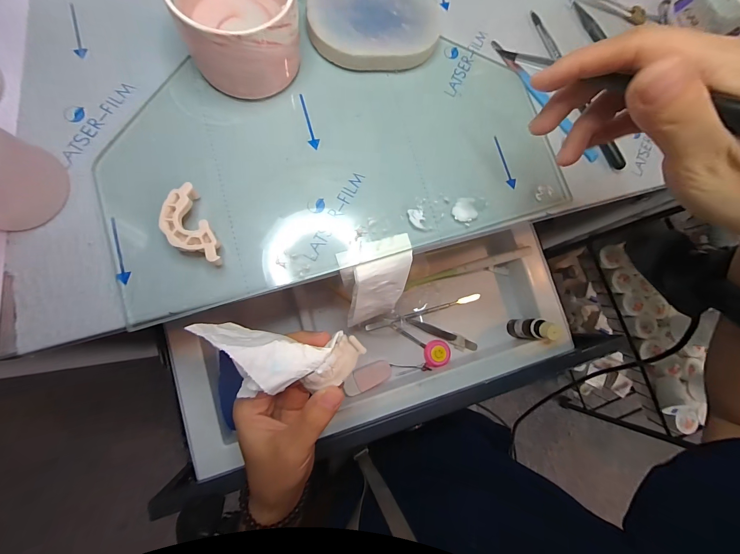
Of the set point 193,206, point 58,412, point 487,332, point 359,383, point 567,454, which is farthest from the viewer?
point 567,454

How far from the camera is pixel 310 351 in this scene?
22.3 centimetres

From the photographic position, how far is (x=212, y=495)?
284 millimetres

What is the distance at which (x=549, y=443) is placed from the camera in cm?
107.4

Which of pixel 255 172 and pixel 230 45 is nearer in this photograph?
pixel 230 45

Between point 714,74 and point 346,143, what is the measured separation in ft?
0.67

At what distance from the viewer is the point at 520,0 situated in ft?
1.03

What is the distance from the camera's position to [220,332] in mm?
218

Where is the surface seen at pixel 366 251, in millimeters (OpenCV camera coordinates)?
(-2, -19, 245)

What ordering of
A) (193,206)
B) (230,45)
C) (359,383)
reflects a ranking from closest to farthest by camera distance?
1. (230,45)
2. (193,206)
3. (359,383)

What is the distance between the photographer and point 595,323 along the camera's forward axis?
1004mm

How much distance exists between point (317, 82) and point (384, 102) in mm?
56

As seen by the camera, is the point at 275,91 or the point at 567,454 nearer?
the point at 275,91

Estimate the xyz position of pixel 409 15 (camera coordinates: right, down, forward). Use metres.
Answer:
(0.033, -0.216, 0.270)

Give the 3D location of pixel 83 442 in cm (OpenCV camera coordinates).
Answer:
(-75.8, 43.8, 86.7)

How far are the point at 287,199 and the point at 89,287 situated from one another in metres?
0.15

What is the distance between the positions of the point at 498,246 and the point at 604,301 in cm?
54.9

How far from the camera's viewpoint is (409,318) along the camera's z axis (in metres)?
0.41

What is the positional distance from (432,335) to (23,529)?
113.9 cm

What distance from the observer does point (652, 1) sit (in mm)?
331

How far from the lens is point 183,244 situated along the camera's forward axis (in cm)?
21.6

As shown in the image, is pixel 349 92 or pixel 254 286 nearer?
pixel 254 286

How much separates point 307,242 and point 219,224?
0.06 meters
